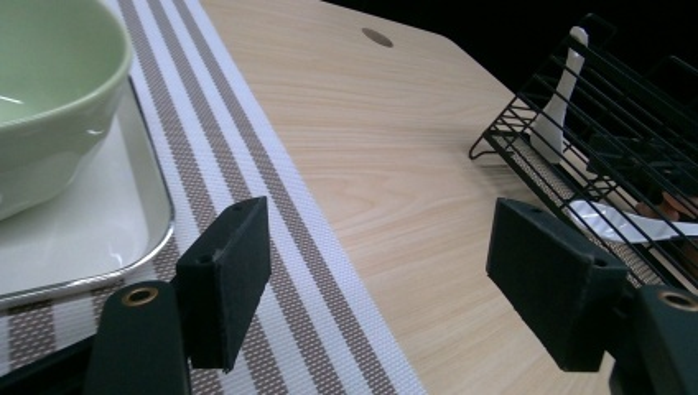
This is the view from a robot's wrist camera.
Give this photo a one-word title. Tabletop
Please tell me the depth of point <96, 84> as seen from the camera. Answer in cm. 15.0 cm
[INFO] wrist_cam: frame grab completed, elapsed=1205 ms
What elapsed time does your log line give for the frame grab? 1205 ms
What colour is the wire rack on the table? The wire rack is black.
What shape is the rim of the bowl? Round and curved
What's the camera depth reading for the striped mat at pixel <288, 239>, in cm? 19.1 cm
